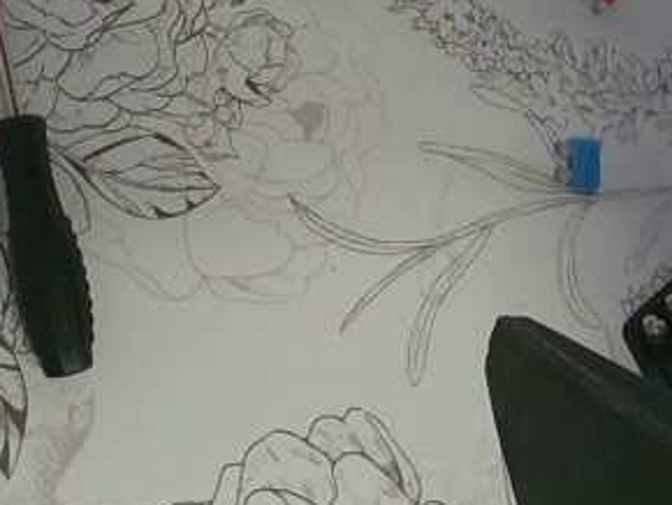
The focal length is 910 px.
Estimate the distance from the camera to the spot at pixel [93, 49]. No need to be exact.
268 millimetres.
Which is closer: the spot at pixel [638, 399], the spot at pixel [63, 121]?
The spot at pixel [638, 399].
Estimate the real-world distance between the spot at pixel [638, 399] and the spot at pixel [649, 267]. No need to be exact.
285 millimetres.
